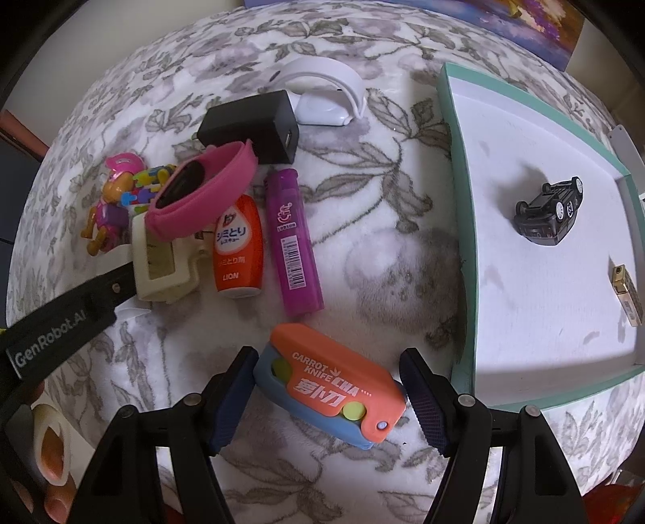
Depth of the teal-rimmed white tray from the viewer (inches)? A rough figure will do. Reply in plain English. The scene depth at the teal-rimmed white tray is 4 in.
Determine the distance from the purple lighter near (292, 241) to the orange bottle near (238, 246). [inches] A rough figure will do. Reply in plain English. Measured in 3D, the distance from the purple lighter to the orange bottle is 1 in.
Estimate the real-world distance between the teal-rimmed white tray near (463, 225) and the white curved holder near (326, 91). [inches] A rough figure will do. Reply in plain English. Going straight from the teal-rimmed white tray to the white curved holder covers 5 in.
